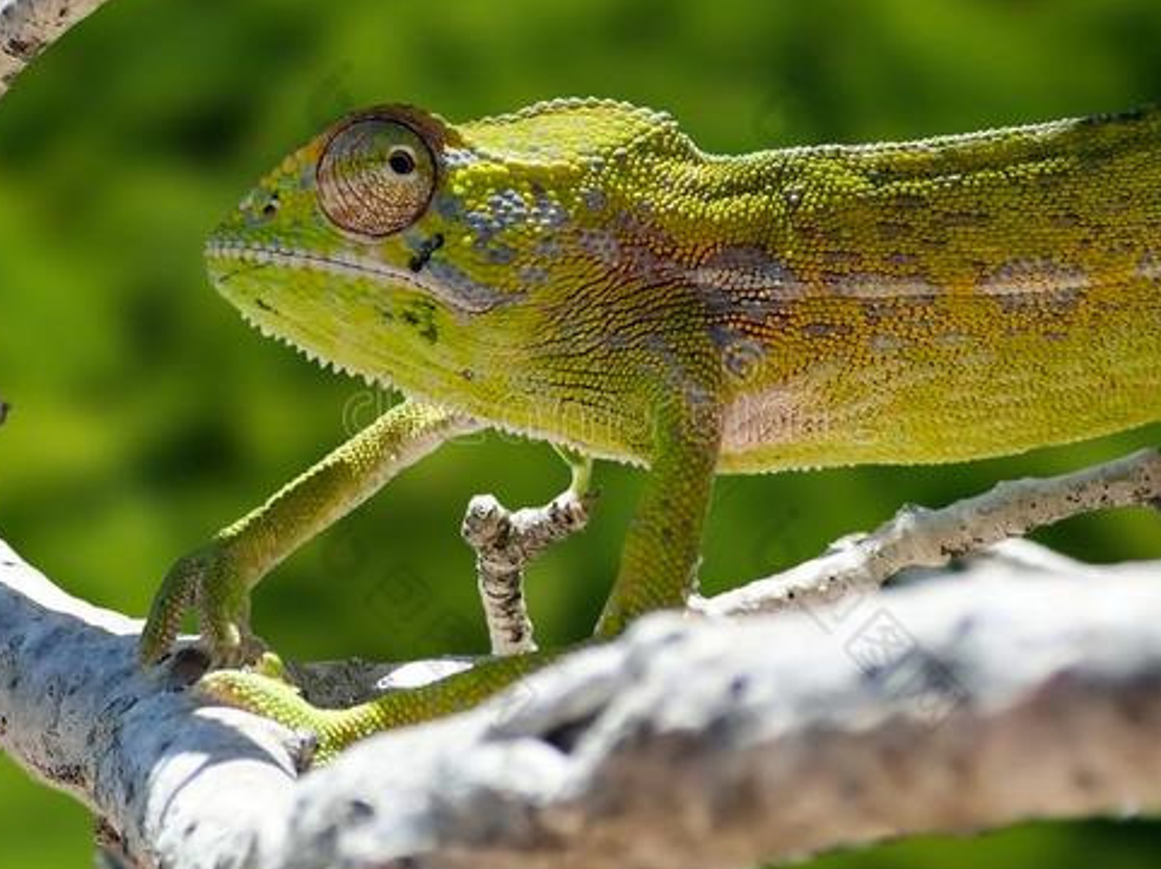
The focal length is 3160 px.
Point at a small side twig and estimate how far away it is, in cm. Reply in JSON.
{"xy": [512, 558], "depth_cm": 28.0}
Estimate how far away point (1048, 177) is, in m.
0.255
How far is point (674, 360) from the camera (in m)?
0.251
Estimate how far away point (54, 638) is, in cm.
24.0
